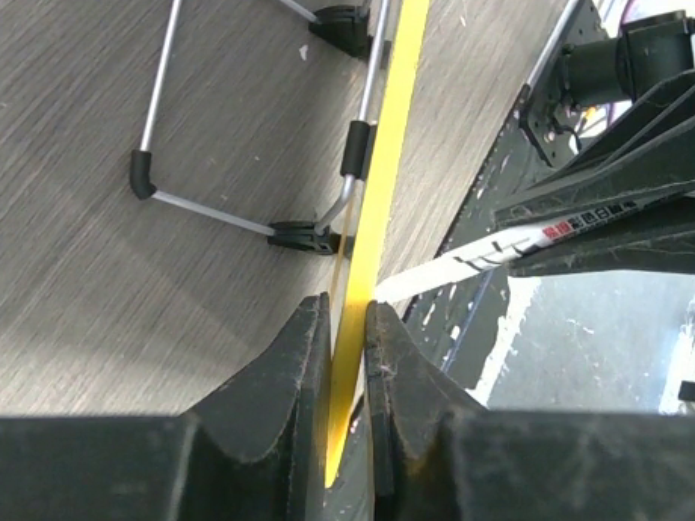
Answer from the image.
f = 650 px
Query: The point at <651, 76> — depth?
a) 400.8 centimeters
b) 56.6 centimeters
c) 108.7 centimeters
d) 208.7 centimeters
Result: b)
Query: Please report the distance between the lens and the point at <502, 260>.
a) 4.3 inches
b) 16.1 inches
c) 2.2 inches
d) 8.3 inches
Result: d)
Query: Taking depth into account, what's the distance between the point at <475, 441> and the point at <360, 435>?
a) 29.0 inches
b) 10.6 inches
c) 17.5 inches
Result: c)
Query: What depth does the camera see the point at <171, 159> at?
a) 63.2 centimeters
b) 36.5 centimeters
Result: b)
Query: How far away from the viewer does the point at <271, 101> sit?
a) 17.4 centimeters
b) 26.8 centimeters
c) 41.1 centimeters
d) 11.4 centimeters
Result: c)
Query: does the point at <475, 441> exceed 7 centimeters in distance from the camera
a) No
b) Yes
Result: a)
